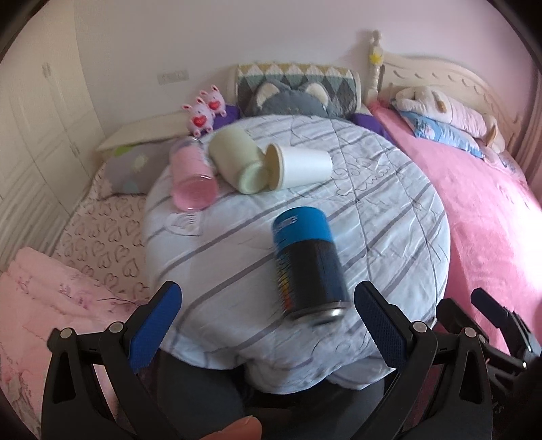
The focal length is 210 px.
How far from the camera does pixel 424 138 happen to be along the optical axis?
0.78 metres

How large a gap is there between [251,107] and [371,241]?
3.281 ft

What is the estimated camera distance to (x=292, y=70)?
922 mm

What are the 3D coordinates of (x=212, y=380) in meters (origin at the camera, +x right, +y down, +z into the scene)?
(-0.107, 0.313, 0.317)

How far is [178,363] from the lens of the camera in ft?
1.04

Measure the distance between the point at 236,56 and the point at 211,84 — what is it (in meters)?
0.27

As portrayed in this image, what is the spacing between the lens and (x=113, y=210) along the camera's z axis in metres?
0.94

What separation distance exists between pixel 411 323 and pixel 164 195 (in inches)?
14.36

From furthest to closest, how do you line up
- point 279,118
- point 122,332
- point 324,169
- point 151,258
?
point 279,118 → point 324,169 → point 151,258 → point 122,332

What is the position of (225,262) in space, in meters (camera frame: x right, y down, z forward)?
(-0.050, 0.047, 0.245)

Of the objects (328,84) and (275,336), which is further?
(328,84)

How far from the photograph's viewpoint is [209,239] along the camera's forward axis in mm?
268

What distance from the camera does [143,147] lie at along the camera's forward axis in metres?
1.02

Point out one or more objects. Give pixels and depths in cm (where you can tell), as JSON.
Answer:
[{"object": "pale green cup", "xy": [237, 159], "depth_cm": 28.8}, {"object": "blue band", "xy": [305, 226]}, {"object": "white cup", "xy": [298, 166], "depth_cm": 28.7}, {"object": "round table", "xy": [390, 237], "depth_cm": 25.3}, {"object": "pink cup", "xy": [193, 179], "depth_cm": 26.5}, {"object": "heart-print mattress", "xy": [102, 237], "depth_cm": 82.8}]

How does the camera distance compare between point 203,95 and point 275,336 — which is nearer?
point 275,336

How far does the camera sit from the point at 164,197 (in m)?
0.33

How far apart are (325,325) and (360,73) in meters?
1.39

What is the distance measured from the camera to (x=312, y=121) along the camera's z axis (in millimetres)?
502
